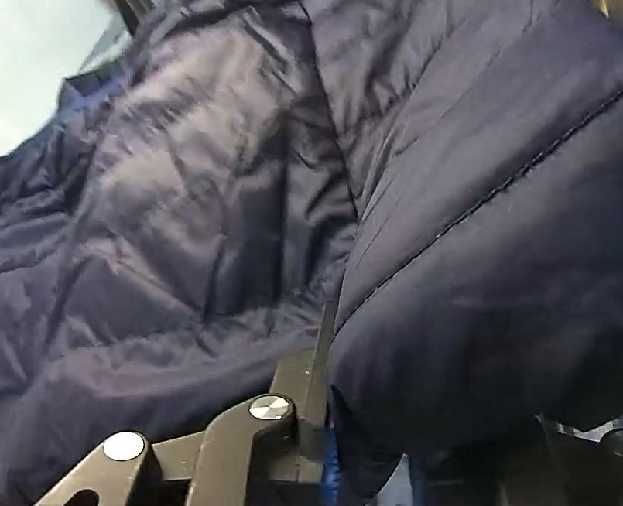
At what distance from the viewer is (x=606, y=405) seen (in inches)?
2.75

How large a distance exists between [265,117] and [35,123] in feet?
2.224

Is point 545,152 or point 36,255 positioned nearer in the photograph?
point 545,152

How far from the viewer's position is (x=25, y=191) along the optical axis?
44.7 centimetres

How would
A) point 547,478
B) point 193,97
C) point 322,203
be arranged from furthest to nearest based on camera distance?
point 193,97 → point 322,203 → point 547,478

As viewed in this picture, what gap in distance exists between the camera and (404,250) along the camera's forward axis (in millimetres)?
75

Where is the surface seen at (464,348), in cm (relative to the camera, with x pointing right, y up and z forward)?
(2.2, -1.5, 6.7)

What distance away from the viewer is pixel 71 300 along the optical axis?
270mm

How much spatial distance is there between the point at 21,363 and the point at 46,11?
2.576ft

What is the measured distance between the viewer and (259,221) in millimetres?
211

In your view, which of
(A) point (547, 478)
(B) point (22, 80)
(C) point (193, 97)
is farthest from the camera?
(B) point (22, 80)

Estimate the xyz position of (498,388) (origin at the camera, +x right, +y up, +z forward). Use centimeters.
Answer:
(2.8, -2.2, 6.8)

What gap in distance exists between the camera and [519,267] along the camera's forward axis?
6.3 cm

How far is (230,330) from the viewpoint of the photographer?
0.658ft

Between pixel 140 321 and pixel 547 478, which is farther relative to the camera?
pixel 140 321

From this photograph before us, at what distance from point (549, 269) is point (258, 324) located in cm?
14.7

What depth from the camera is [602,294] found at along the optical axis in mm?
60

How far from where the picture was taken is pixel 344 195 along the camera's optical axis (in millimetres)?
203

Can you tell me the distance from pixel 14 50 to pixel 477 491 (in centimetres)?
91.8

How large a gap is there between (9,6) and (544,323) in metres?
0.966

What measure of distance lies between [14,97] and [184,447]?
823 mm

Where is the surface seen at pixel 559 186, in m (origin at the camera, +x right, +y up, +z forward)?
(0.035, 0.009, 0.060)

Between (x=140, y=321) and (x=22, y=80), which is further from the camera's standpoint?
(x=22, y=80)
